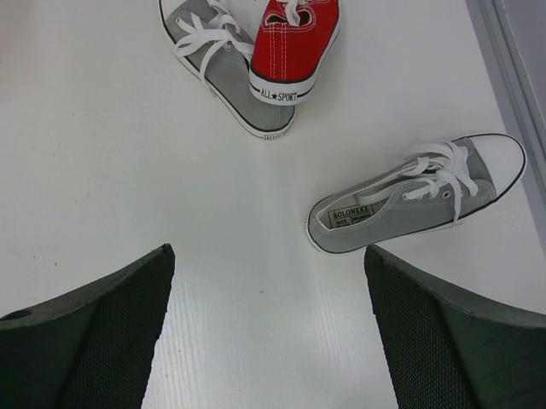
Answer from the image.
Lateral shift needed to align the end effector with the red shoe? About 27 mm right, I think.
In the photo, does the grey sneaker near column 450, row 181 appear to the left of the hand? no
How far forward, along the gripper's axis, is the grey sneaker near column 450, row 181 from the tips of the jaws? 137 mm along the approach axis.
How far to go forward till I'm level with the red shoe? 218 mm.
